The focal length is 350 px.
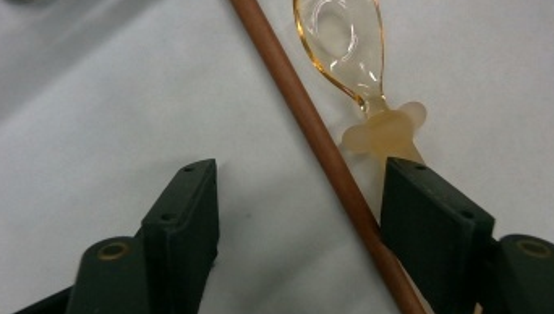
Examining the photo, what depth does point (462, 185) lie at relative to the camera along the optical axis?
0.387ft

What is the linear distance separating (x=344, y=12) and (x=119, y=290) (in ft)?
0.360

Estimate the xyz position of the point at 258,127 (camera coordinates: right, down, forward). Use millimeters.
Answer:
(-6, -10, 113)

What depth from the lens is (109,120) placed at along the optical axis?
0.108 m

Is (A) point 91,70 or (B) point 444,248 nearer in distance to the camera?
(B) point 444,248

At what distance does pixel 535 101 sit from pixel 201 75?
0.117 metres

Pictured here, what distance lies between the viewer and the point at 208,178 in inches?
3.32

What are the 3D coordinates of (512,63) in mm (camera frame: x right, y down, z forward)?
(85, -33, 126)

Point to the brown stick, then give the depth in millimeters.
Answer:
(311, 128), 114 millimeters

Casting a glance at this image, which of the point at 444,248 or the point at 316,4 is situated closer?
the point at 444,248

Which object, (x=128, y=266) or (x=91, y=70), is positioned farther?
(x=91, y=70)

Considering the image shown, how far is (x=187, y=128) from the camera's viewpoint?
111 mm

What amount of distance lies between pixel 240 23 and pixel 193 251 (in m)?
0.081

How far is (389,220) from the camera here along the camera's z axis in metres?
0.091

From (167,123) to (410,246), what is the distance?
0.256 feet

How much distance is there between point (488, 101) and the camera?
0.123 meters

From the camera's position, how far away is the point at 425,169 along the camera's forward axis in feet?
0.287

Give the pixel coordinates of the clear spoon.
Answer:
(339, 26)

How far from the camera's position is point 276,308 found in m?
0.106
